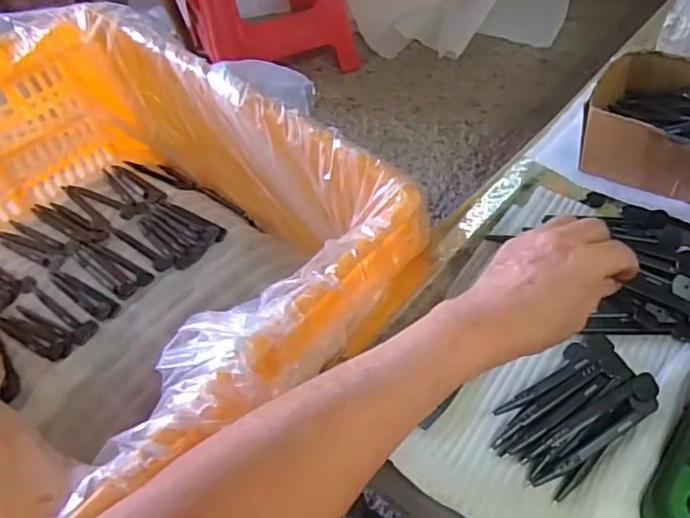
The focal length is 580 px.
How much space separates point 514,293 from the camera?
0.323 m

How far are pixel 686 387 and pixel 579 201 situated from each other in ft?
0.606

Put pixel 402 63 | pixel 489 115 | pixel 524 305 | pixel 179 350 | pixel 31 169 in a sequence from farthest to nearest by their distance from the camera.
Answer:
pixel 402 63 > pixel 489 115 > pixel 31 169 > pixel 179 350 > pixel 524 305

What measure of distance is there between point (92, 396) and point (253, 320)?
0.249 m

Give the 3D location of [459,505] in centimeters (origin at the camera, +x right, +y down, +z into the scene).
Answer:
(6.7, 14.0, 32.8)

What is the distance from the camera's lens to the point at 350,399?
29.7 centimetres

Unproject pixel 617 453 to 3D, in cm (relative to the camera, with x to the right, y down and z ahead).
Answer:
(16.7, 11.9, 33.5)

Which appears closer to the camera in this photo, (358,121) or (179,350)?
(179,350)

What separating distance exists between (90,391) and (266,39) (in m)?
0.994

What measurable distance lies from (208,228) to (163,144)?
0.113 m

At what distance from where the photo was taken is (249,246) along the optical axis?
0.666m

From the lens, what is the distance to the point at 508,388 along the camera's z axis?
38.0 centimetres

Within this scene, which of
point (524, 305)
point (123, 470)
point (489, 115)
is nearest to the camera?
point (524, 305)

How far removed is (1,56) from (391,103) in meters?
0.917

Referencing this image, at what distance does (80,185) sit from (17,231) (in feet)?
0.263

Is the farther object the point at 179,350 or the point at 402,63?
the point at 402,63

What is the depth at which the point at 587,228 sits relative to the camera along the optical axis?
33.9cm

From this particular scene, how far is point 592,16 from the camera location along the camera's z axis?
1.493 metres

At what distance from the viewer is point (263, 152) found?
0.559 meters

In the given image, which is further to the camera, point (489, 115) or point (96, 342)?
point (489, 115)

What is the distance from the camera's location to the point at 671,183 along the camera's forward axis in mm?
442

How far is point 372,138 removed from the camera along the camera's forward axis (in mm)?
1335

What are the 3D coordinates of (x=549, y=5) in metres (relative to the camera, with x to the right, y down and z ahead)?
(0.573, -0.706, 1.527)
